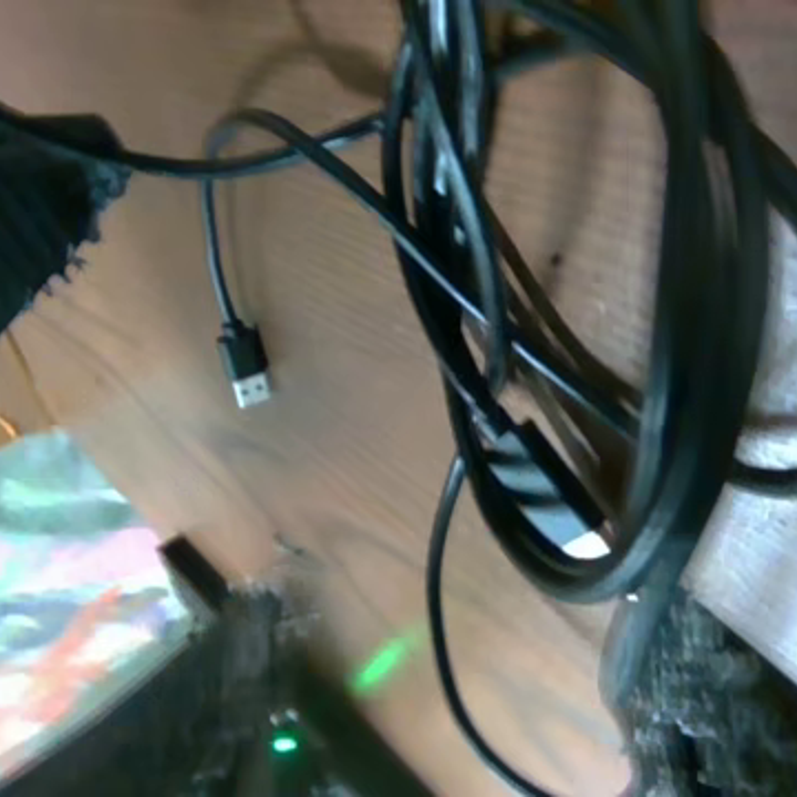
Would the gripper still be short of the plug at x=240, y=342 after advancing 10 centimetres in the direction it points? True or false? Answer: true
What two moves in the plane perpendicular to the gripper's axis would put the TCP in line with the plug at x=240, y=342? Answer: Move 7.8 centimetres to the left and 2.4 centimetres down.
